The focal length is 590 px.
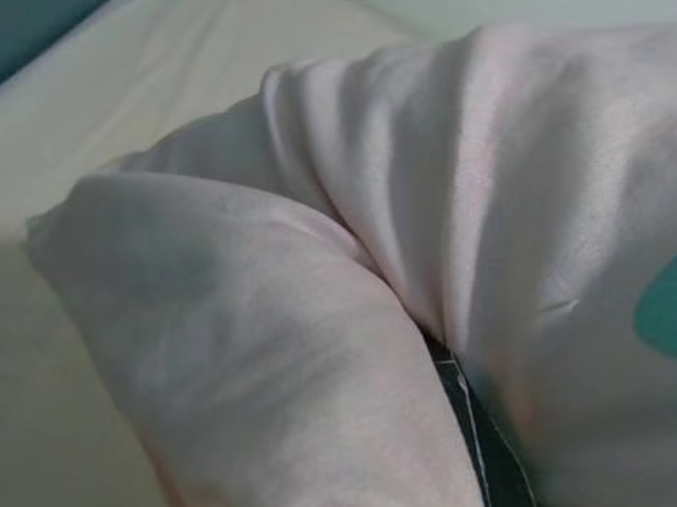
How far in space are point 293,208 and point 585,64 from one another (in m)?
0.060

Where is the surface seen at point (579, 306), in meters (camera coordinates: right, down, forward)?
(0.037, 0.008, 0.089)

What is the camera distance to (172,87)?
2.311 ft

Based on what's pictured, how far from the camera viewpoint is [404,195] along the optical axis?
0.351 ft

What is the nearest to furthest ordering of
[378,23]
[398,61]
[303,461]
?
[303,461] → [398,61] → [378,23]

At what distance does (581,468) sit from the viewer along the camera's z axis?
3.14 inches

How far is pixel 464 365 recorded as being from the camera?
0.289 ft

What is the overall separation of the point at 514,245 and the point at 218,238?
0.053m

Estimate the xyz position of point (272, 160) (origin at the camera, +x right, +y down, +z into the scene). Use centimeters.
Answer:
(-1.5, -2.1, 13.1)

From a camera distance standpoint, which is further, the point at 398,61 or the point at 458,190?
the point at 398,61

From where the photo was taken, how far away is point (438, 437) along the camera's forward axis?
7.0cm

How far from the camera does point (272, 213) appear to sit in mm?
112

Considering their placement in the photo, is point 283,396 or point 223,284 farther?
point 223,284

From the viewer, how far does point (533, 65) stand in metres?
0.104

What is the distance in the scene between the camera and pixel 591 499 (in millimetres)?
74

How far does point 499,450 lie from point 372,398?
18 millimetres

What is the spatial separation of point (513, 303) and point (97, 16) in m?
0.778

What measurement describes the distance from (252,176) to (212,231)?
1.05 inches

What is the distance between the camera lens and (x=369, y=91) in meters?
0.121

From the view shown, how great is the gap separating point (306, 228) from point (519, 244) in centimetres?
3.9

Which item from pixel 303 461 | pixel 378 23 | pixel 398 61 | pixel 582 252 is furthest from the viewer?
pixel 378 23

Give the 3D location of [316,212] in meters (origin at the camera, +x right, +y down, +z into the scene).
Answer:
(-0.005, -0.008, 0.115)

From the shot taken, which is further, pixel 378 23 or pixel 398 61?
pixel 378 23
